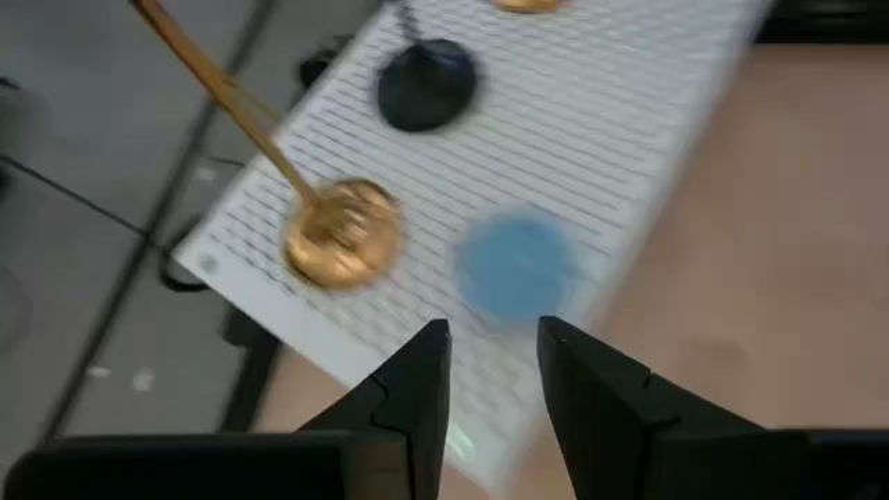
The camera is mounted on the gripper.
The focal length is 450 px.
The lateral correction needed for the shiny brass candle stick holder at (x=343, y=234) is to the left.
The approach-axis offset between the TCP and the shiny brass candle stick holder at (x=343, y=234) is twelve centimetres.
